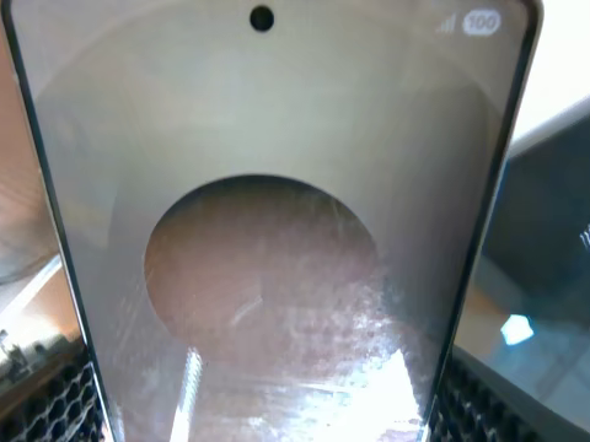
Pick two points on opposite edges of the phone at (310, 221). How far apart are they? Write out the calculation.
Real size ≈ 7.8 cm
Edge pixels: (54, 221), (484, 221)
Size in pixels = 484 − 54 = 430 px
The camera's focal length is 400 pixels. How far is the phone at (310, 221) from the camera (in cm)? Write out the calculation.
Distance from the camera = focal length × real size / size in pixels = 400 × 7.8 / 430 = 7.3 cm
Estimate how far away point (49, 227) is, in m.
0.539
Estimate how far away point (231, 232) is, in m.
0.074
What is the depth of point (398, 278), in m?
0.076
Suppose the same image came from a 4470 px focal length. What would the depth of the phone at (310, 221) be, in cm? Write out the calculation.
Distance from the camera = focal length × real size / size in pixels = 4470 × 7.8 / 430 = 81.1 cm
